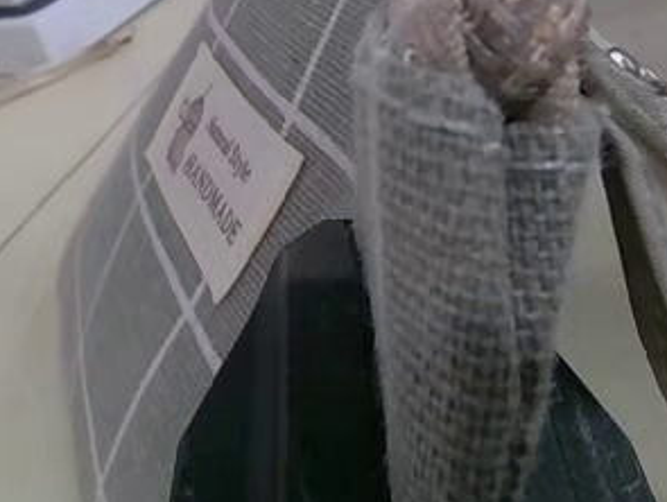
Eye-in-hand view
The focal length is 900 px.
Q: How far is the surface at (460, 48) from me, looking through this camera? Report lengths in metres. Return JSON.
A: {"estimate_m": 0.060}
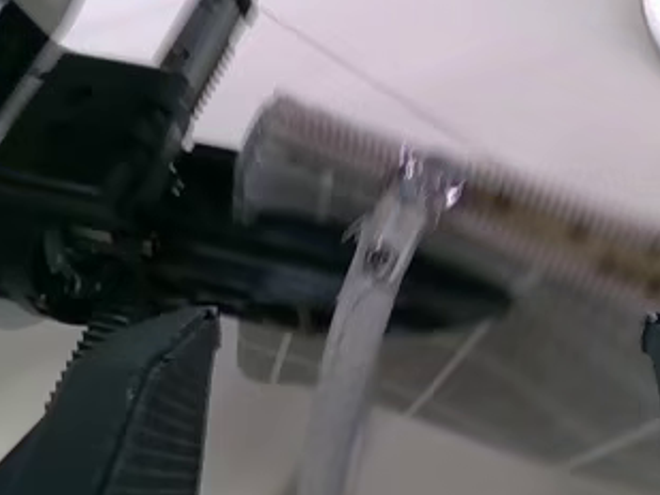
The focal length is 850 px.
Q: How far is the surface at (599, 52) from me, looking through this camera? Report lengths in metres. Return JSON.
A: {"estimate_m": 0.418}
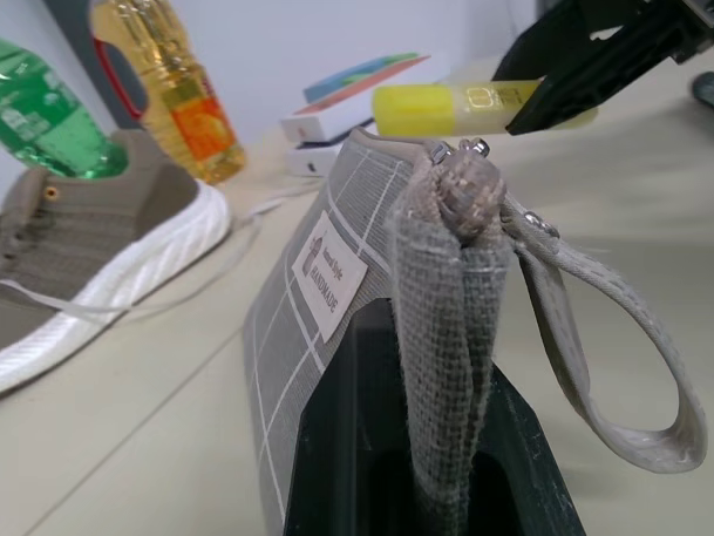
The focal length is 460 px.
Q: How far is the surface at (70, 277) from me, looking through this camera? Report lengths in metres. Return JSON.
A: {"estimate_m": 0.315}
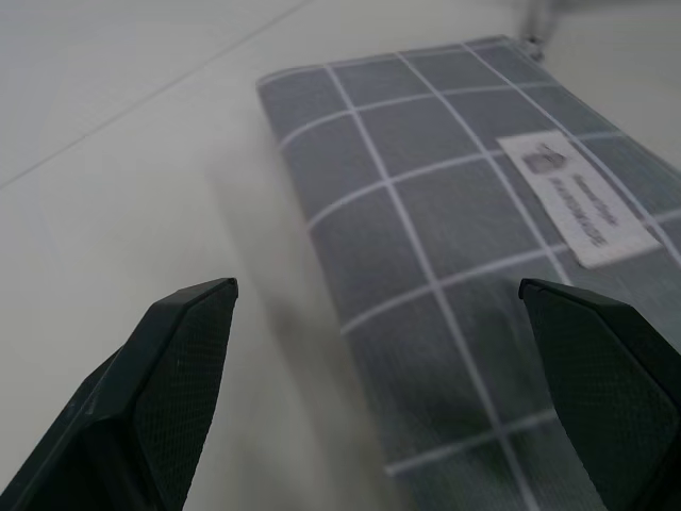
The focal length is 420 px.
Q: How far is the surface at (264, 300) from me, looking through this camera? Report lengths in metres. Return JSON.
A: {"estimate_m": 0.149}
